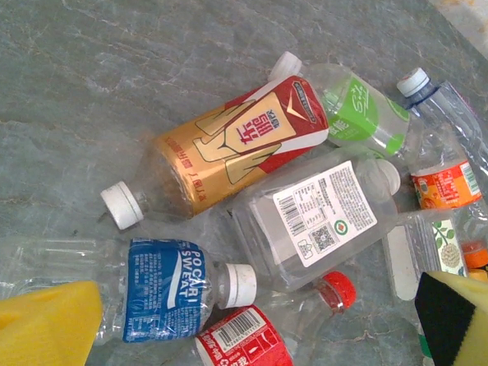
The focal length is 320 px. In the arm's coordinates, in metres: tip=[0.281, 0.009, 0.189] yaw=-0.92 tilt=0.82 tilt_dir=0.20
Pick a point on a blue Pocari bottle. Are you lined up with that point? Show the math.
Blue Pocari bottle: at (161, 285)
Going straight down, the gripper lands at: (177, 272)
Offset right in the picture ≈ -0.009 m
Offset up in the picture ≈ -0.007 m
Picture right, in the arm's axes = (cos(yaw), sin(yaw)) = (cos(-0.92), sin(-0.92)) = (0.606, -0.796)
Picture up, in the arm's axes = (-sin(yaw), cos(yaw)) = (0.796, 0.606)
Move = offset right × picture right + offset up × picture up = -0.009 × (0.606, -0.796) + (-0.007) × (0.796, 0.606) = (-0.011, 0.003) m
Target = tip + move = (0.281, 0.009) + (-0.011, 0.003) = (0.270, 0.012) m
Length of the move = √((-0.011)² + 0.003²) = 0.011 m
Lined up (within 0.02 m)? 0.011 < 0.02, so yes
